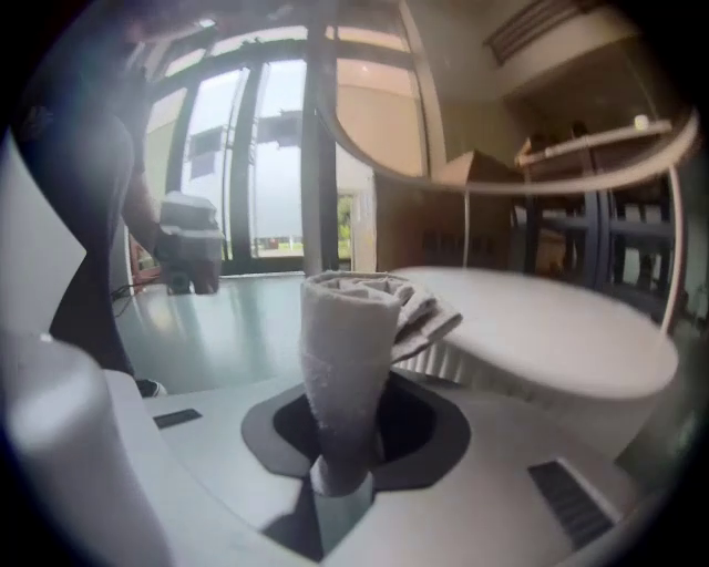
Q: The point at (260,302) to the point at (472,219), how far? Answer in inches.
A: Roughly 38.1 inches
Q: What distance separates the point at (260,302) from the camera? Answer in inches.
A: Roughly 26.8 inches
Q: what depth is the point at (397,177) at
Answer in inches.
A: Roughly 15.3 inches
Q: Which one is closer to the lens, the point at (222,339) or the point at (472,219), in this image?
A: The point at (222,339)
